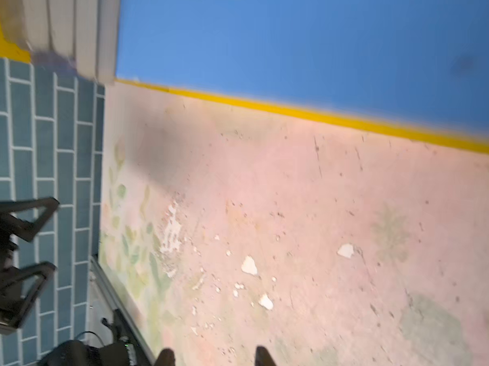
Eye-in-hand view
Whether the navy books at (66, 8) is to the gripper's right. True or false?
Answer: false
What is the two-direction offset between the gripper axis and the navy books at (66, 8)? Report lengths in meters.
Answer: 0.059 metres left / 0.106 metres up
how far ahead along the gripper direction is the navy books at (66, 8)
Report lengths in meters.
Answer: about 0.078 metres
